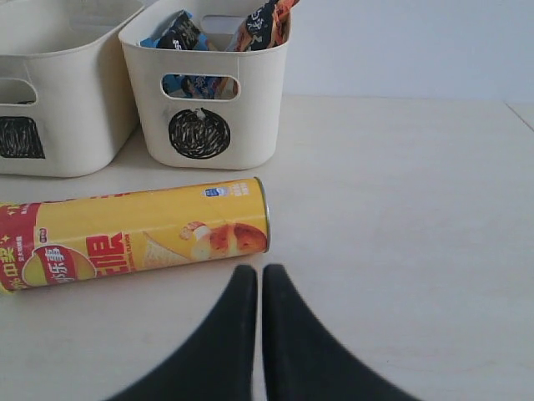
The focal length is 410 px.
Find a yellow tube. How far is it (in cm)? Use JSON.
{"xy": [142, 239], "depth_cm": 31.8}
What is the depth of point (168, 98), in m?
0.423
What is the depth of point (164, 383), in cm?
6.3
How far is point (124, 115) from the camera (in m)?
0.503
